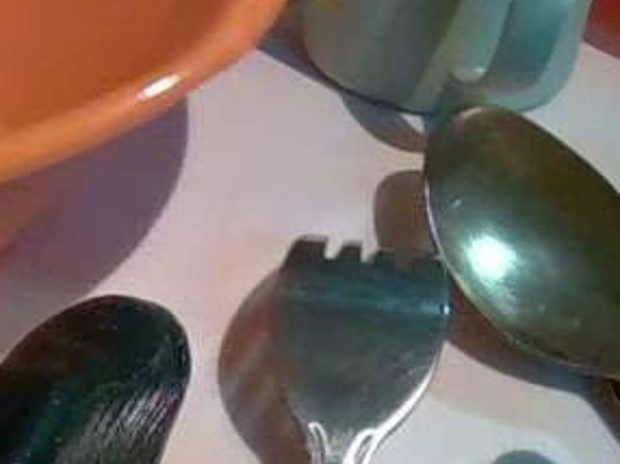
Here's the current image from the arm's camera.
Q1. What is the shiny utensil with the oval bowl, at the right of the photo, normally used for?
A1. It is normally used for scooping up, stirring or eating food.

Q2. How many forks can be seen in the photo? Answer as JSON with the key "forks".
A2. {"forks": 1}

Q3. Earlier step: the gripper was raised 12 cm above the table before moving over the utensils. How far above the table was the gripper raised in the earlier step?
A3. The gripper was raised 12 cm above the table.

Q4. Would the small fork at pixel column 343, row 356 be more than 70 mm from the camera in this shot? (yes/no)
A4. yes

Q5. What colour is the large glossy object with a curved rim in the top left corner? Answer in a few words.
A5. Bright orange

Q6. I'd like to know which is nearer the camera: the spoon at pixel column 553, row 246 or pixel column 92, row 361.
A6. Between pixel column 92, row 361 and the spoon at pixel column 553, row 246, the nearer to the camera turns out to be pixel column 92, row 361.

